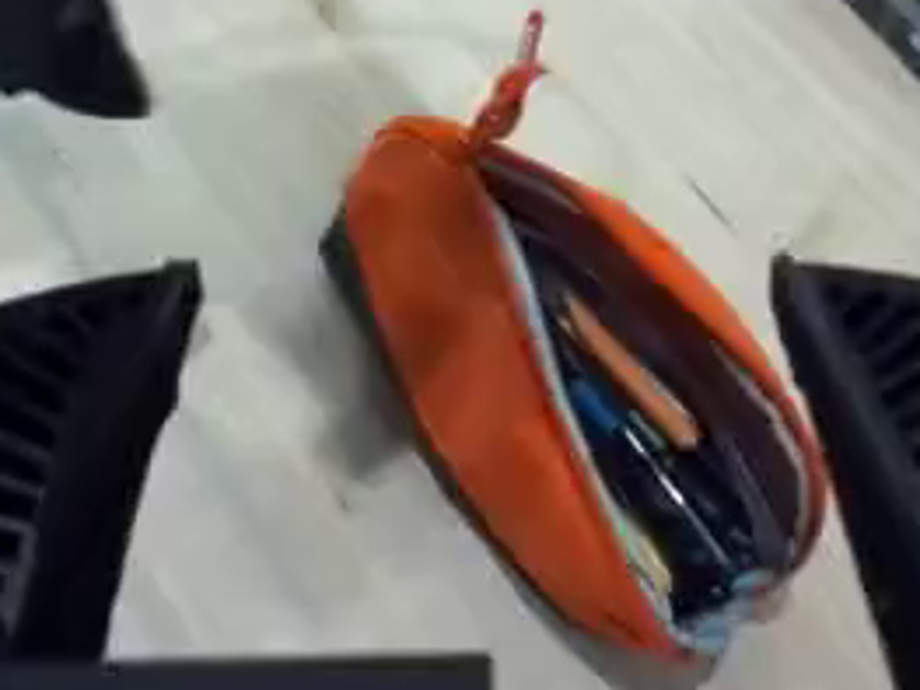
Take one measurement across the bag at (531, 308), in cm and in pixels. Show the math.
Actual size ≈ 21.7 cm
Edges: (404, 119), (740, 619)
Size in the image = √((740 - 404)² + (619 - 119)²) = 602 px
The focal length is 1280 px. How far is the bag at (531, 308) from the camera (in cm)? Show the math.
Depth = focal length · actual size / size in the image = 1280 · 21.7 / 602 = 46.1 cm
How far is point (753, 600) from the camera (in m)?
0.46
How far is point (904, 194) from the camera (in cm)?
59.3
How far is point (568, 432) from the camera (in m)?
0.44
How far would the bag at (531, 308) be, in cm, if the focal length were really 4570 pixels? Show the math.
Depth = focal length · actual size / size in the image = 4570 · 21.7 / 602 = 164.7 cm
